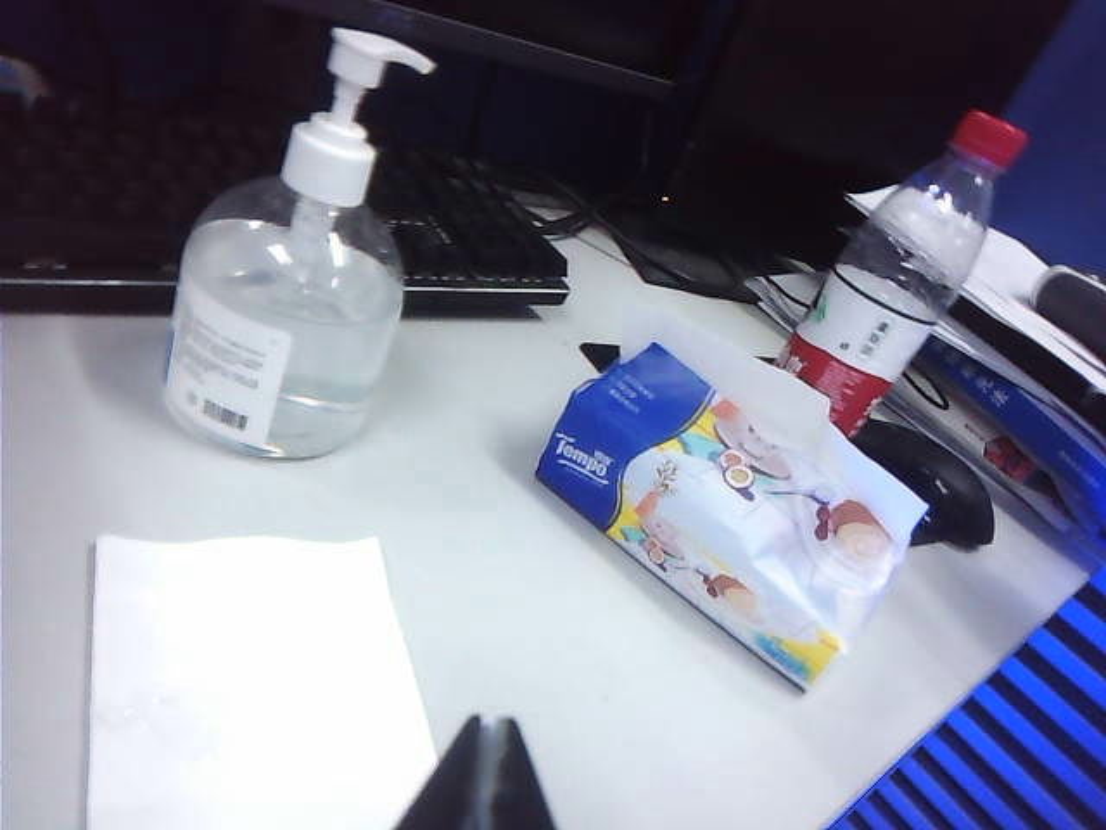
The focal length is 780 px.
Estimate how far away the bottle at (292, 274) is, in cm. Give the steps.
Actual size ≈ 13.5 cm
Edges: (264, 455), (318, 112)
Size in pixels = √((318 − 264)² + (455 − 112)²) = 347 px
Distance = focal length × actual size ÷ size in pixels = 780 × 13.5 ÷ 347 = 30.3 cm
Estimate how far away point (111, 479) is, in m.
0.288
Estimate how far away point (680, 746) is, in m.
0.290
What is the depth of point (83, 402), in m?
0.313
